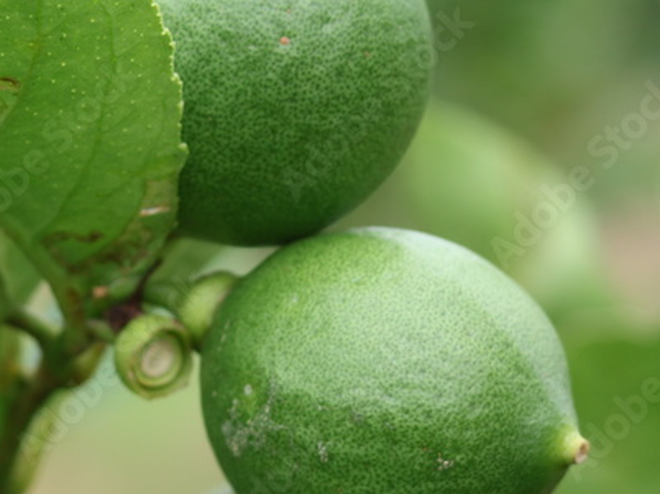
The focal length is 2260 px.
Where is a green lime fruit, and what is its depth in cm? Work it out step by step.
Location: (388, 399)
Opposite edges: (210, 333), (572, 465)
Apparent size = √((572 − 210)² + (465 − 333)²) = 385 px
Actual size ≈ 4.7 cm
Depth = focal length × actual size ÷ apparent size = 2260 × 4.7 ÷ 385 = 27.6 cm
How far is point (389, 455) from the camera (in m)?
0.274
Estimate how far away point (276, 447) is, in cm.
27.8
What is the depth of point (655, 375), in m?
0.380
